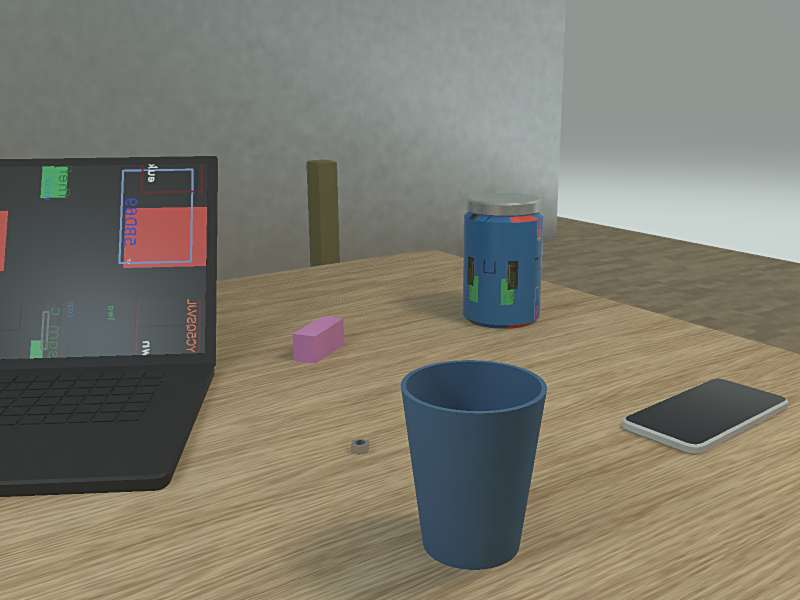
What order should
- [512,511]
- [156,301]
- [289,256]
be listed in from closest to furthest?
[512,511] → [156,301] → [289,256]

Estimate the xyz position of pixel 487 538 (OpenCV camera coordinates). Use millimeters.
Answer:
(50, 135, 474)

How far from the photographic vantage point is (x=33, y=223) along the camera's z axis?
814 mm

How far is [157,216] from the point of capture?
0.82 metres

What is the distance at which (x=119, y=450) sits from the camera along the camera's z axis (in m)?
0.61

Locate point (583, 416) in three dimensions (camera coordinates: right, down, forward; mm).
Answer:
(152, 96, 692)

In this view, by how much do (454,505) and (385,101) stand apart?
4.34 m

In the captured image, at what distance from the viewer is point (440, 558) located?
48.7 cm

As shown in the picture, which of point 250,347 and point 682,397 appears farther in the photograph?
point 250,347

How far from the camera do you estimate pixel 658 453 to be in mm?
625

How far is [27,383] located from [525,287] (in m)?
0.51

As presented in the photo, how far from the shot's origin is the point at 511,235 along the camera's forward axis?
0.89 m

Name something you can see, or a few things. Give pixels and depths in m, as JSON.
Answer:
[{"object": "nut", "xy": [360, 446], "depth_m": 0.625}, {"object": "cup", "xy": [472, 457], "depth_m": 0.453}]

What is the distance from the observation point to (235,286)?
1.12 metres

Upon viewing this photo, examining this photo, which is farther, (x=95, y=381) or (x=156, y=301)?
(x=156, y=301)

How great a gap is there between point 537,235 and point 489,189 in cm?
460.0

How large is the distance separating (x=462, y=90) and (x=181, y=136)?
196.7cm

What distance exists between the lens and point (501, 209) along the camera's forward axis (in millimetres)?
889
